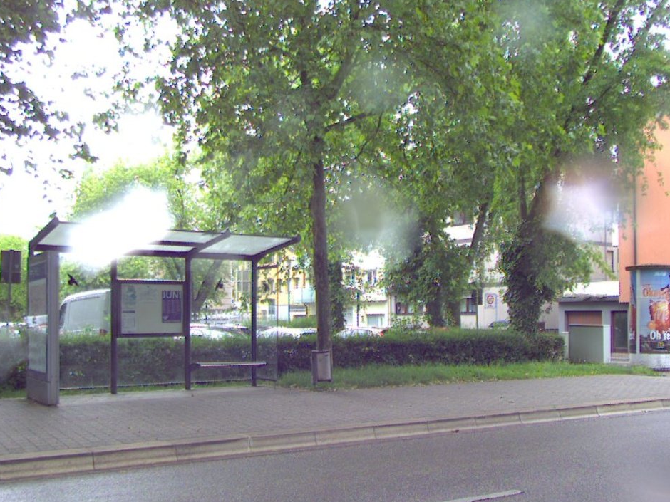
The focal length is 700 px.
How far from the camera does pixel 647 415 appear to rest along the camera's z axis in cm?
1188

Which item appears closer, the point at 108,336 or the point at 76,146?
the point at 108,336

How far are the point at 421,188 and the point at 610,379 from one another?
6430 mm

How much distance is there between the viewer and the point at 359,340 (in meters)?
18.5

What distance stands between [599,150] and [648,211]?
21.2 metres

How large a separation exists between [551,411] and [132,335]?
28.8ft

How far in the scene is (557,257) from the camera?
21584 millimetres

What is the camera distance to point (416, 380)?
1436 centimetres

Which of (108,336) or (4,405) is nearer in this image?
(4,405)

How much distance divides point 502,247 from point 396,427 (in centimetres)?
1324

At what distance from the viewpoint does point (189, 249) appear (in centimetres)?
1332

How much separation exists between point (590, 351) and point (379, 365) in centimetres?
959

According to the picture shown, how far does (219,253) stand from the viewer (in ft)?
45.6

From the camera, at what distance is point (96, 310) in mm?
15963

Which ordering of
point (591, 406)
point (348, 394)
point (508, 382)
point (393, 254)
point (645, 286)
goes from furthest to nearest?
1. point (393, 254)
2. point (645, 286)
3. point (508, 382)
4. point (591, 406)
5. point (348, 394)

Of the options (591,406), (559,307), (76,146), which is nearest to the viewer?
(591,406)

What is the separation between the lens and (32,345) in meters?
13.1

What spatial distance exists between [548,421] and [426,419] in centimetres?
196

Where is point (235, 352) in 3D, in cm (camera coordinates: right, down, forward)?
(-234, 226, 1611)

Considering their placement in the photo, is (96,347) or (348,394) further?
(96,347)

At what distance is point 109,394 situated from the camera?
11.3 metres

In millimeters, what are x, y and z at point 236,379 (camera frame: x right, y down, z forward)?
(-2058, 2573, 14370)

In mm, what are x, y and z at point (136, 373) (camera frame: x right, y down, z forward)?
(-4330, 2560, 14769)
